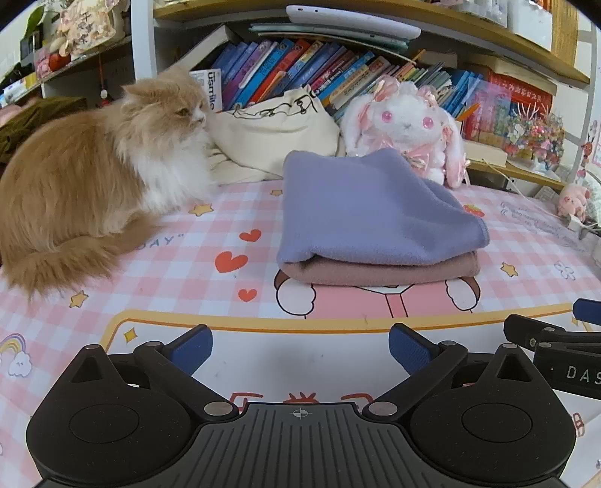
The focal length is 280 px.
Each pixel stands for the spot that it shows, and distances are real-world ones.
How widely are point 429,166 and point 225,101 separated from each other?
401 millimetres

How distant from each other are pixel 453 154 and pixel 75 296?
549 mm

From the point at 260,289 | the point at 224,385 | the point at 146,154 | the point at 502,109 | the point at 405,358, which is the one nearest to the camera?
the point at 405,358

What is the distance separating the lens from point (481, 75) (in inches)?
15.27

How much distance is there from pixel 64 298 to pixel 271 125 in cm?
40.2

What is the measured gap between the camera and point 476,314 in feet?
0.733

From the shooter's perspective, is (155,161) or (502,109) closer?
(155,161)

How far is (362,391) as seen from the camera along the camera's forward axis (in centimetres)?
17.5

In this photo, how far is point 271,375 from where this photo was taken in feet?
0.606

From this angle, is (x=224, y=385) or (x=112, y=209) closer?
(x=224, y=385)

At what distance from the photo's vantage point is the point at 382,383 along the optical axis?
17.9 cm

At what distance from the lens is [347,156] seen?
16.45 inches

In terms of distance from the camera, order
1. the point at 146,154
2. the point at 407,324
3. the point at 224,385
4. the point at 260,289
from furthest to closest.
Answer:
the point at 146,154
the point at 260,289
the point at 407,324
the point at 224,385

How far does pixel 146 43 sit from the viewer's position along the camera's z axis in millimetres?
330

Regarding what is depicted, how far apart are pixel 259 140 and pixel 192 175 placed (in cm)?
14.1

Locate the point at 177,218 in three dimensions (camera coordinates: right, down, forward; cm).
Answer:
(-16.4, -5.4, 34.3)

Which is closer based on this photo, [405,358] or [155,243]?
[405,358]

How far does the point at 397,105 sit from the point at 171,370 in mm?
413

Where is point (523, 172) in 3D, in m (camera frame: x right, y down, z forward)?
(0.486, -0.190, 0.451)

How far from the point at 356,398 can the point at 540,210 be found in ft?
1.759

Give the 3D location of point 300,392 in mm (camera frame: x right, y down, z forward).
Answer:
(-1, 90, 175)

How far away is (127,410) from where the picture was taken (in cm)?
5.2

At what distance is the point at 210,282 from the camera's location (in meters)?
0.256
